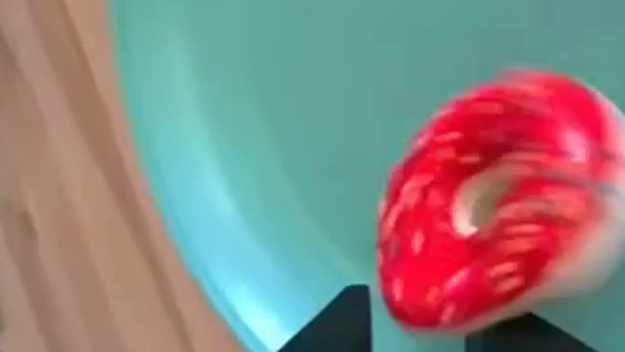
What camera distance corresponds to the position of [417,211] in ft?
0.307

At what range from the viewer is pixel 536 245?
0.081m

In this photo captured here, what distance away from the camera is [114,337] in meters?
0.256

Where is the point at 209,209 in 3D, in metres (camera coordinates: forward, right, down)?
(0.162, -0.026, 0.009)

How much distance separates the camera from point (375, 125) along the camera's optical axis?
0.476 feet

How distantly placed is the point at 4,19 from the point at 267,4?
176 mm

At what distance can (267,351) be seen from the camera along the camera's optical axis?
0.149m

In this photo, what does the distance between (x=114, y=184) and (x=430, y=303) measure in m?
0.177

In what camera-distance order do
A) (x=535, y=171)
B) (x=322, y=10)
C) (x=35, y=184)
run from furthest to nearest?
(x=35, y=184)
(x=322, y=10)
(x=535, y=171)

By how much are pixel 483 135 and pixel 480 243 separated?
0.056ft

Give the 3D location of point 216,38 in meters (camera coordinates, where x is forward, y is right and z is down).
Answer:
(0.165, -0.024, -0.035)

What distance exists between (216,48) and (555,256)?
0.112 meters

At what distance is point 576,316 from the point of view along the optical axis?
111 mm

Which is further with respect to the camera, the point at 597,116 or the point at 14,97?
the point at 14,97

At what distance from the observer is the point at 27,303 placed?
0.313 meters

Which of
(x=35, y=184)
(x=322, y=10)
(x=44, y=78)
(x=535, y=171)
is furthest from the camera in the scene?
(x=35, y=184)

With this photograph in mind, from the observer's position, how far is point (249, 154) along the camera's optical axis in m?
0.164

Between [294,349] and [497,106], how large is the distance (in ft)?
0.155

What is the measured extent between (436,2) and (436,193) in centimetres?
5.5

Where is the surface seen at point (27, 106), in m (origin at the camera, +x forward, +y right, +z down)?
(0.280, -0.122, -0.029)

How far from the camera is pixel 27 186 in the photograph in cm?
29.2

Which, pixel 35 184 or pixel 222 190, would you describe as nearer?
pixel 222 190
